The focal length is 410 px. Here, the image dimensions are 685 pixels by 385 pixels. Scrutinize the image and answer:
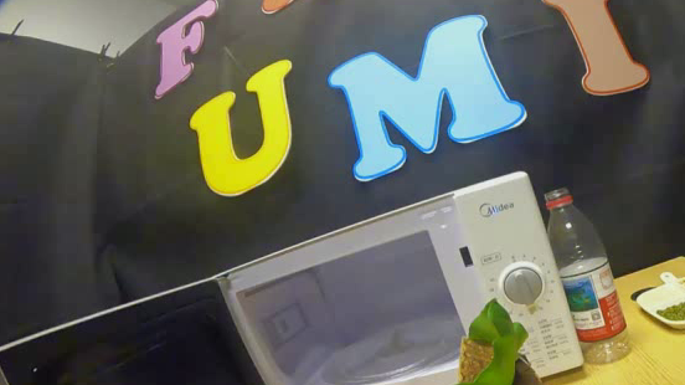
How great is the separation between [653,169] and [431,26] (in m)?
0.552

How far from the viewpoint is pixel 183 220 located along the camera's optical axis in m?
0.988

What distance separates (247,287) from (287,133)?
479 mm

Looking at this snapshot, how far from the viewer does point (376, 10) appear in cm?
84.4

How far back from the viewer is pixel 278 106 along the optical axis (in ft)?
2.944

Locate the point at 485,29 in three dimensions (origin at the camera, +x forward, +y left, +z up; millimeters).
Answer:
(726, -245, 385)

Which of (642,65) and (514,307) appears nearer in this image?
(514,307)

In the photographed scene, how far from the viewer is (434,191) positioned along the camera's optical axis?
728mm

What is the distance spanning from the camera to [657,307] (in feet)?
1.208

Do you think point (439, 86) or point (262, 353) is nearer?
point (262, 353)

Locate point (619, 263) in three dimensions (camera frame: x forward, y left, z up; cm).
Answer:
(60.5, -50.0, -13.9)

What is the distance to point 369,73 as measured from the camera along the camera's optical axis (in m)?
0.814

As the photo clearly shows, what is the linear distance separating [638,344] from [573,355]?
88 millimetres

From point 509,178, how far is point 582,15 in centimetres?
57.4

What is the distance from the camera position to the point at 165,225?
1.015m

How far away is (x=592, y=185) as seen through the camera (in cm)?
63.0

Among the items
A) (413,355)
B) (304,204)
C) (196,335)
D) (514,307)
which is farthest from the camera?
(304,204)
